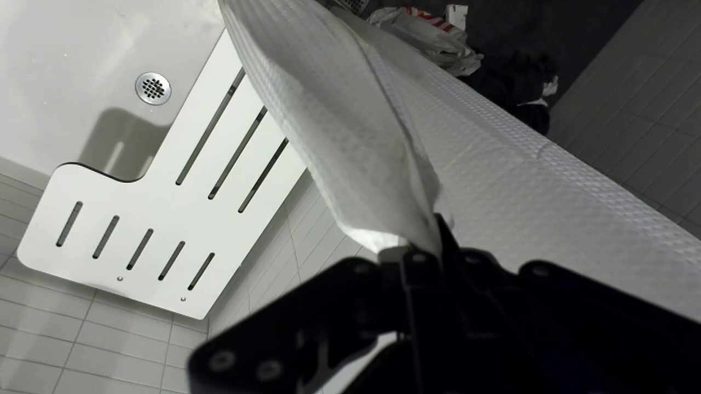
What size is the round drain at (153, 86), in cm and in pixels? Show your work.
Physical size ≈ 10.9 cm
Endpoints: (153, 72), (153, 104)
Size in the image = 104 - 72 = 32 px
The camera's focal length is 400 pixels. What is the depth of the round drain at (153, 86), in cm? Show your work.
Distance = focal length · physical size / size in the image = 400 · 10.9 / 32 = 136.2 cm
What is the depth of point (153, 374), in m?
1.055
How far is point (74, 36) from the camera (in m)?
1.254
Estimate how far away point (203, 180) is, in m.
1.060
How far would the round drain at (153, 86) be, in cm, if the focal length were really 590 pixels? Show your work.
Distance = focal length · physical size / size in the image = 590 · 10.9 / 32 = 201.0 cm
